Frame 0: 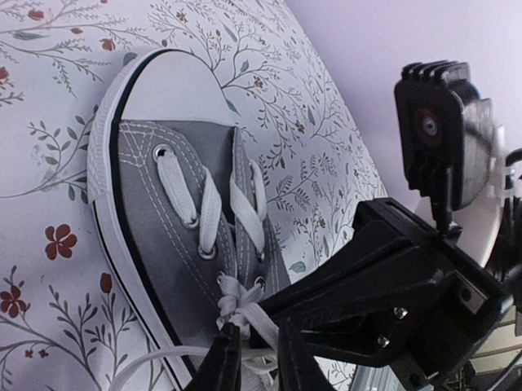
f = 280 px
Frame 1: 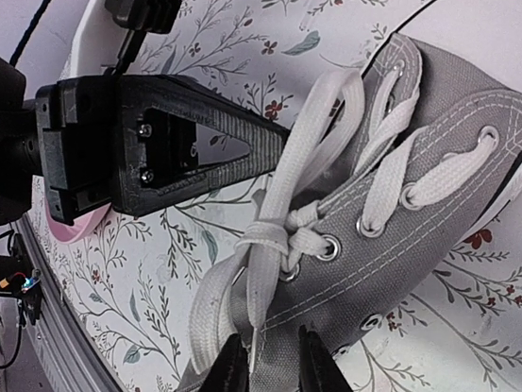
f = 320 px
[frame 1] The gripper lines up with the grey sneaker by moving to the right.
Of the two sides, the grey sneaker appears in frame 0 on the left.
